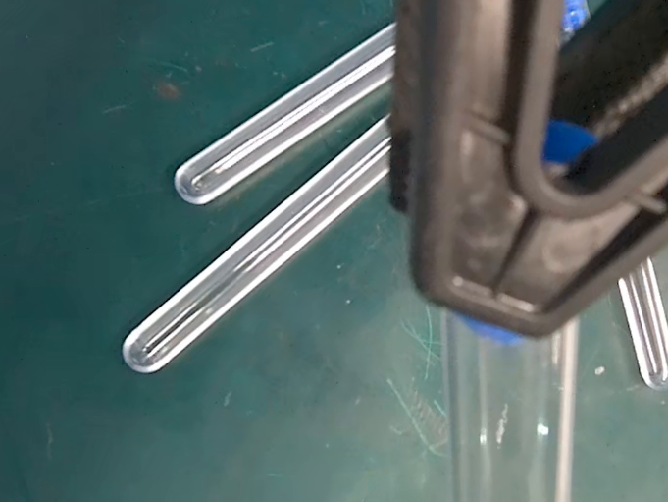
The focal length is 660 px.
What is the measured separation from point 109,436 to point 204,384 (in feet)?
0.10

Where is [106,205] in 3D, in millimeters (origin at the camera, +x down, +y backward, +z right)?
(-14, -236, -68)

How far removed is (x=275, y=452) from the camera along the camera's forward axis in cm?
23.7

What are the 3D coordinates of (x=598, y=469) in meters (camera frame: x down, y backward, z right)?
(0.079, -0.241, 0.102)

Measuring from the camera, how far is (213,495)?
236mm

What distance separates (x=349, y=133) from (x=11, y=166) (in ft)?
0.34

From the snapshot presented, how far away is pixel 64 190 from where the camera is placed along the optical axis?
23.6 centimetres

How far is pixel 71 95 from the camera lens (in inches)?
9.33

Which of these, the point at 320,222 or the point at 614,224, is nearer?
the point at 614,224

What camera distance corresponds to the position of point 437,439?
23.9 cm

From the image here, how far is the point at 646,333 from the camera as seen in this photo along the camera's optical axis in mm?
242

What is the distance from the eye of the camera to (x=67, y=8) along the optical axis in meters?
0.24

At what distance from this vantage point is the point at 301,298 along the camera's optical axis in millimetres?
238

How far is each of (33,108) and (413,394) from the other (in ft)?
0.49

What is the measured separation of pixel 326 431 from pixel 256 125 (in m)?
0.10

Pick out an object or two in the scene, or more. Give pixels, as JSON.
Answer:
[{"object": "held tube", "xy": [508, 492]}]

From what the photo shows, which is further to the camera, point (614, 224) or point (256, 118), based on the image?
point (256, 118)
